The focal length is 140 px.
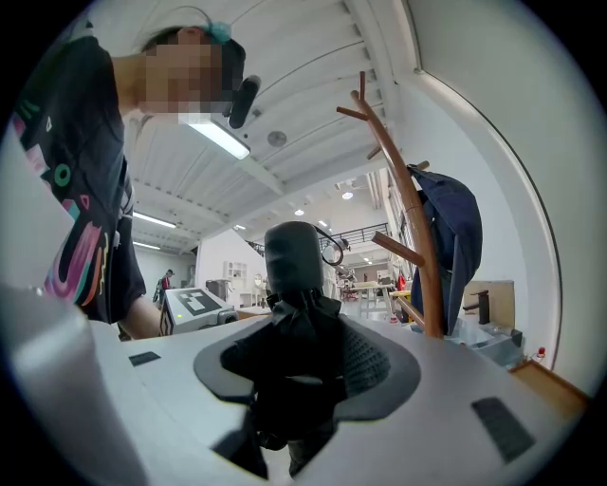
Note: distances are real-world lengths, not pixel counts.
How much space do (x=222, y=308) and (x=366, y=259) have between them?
4479 mm

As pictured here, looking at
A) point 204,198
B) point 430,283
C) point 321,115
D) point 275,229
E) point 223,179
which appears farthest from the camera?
point 204,198

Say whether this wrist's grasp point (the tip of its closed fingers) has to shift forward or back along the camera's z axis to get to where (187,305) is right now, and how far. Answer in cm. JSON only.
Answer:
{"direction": "forward", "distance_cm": 4.4}

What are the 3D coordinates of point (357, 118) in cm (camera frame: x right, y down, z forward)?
(14.9, -36.4, 32.6)

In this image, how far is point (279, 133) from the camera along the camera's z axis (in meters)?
1.284

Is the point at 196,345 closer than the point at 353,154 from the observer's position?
Yes

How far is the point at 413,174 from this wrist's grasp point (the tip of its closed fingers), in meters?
0.303

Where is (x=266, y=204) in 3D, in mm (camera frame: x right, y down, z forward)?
(-815, -802, 2842)

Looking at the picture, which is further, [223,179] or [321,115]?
[223,179]

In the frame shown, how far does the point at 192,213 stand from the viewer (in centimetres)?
320.5

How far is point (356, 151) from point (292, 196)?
4.432 feet

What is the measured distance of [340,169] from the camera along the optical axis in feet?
6.865

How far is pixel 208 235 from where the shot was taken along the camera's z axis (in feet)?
13.033

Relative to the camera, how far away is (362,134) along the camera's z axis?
1671mm

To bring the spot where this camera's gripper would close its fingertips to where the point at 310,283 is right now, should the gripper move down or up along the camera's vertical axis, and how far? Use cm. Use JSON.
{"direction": "up", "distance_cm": 2.4}

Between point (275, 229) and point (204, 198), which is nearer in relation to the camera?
point (275, 229)

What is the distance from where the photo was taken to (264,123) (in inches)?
58.01

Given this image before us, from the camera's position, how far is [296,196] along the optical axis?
8.476ft

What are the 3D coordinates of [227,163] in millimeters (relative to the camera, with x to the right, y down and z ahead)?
(-1299, -1321, 2028)

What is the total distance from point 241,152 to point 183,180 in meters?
1.727

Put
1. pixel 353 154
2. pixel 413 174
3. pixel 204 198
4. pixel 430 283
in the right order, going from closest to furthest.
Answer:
pixel 430 283 < pixel 413 174 < pixel 353 154 < pixel 204 198

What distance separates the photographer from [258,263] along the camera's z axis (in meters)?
5.136

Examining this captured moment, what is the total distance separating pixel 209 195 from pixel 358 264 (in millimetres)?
4413

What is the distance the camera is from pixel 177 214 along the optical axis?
3174 millimetres

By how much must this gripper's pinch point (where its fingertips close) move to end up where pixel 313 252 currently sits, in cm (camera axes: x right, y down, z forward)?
(1.3, -4.6, 0.1)

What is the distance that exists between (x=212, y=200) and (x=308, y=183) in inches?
90.19

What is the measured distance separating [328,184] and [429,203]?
2.321 metres
